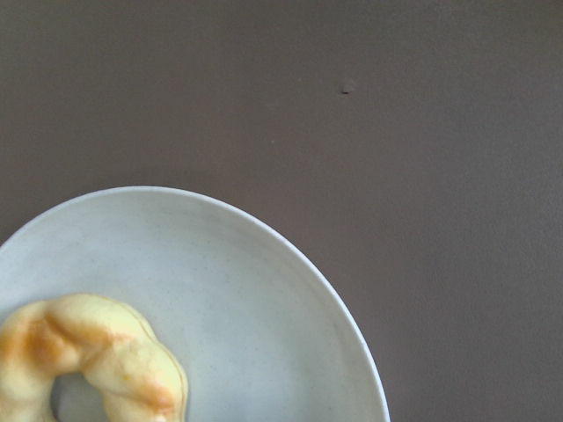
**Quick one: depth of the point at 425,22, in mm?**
171 mm

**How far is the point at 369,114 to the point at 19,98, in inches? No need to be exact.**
7 in

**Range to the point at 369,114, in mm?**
175 mm

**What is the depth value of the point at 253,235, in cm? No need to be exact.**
17 cm

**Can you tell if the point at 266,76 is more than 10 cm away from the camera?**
Yes

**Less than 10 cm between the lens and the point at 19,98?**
No

